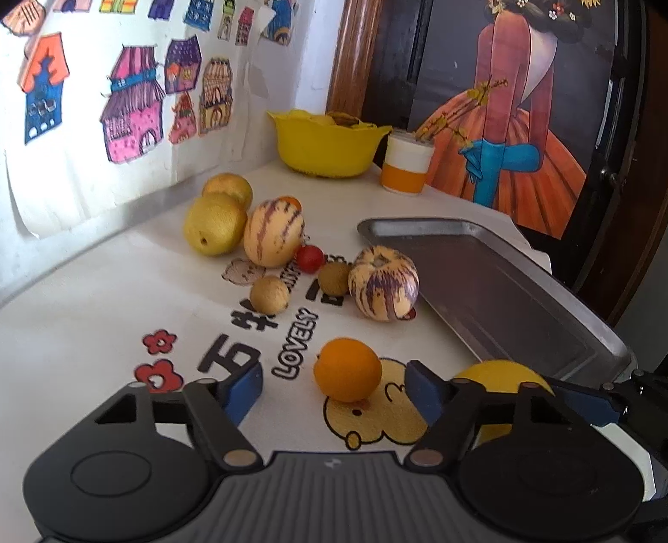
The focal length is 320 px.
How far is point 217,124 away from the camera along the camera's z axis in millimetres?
358

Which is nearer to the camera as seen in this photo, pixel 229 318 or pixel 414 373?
pixel 414 373

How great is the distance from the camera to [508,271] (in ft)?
1.090

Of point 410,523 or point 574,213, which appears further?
point 574,213

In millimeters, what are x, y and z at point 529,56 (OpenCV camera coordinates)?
(540, -608, 602)

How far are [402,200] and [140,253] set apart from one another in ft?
1.287

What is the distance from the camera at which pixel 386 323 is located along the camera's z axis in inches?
8.91

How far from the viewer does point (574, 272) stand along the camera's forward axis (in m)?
0.886

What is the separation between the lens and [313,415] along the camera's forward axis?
15.0 cm

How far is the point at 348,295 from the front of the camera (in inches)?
9.76

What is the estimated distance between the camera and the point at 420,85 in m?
0.722

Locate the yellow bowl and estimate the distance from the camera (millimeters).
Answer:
(326,146), 464 millimeters

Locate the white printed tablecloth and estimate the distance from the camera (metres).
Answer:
(95, 300), 0.174 metres

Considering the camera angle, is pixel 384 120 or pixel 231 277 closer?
pixel 231 277

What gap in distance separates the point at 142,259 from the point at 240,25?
33.6cm

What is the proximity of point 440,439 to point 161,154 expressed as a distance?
0.331 metres

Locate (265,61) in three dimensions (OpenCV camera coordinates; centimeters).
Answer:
(-11.0, -34.2, 42.3)

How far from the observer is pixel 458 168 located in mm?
819

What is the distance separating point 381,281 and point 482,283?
160 millimetres

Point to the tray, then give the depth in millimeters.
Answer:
[502, 283], 305 millimeters
